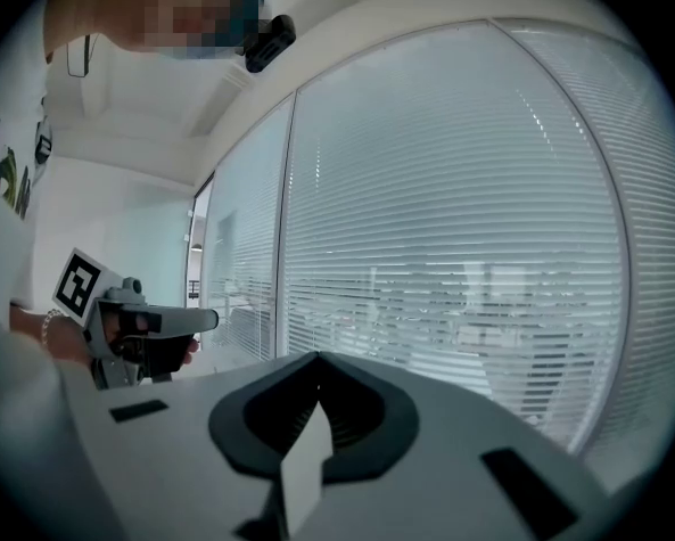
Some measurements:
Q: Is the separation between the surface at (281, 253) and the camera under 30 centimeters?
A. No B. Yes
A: A
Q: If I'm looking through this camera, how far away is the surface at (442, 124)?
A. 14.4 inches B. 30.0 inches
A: A
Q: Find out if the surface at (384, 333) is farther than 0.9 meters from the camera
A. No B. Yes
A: A
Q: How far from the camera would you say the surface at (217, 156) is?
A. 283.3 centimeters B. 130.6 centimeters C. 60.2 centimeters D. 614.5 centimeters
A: B
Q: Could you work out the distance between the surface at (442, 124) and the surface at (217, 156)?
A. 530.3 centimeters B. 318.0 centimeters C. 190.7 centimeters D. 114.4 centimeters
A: C
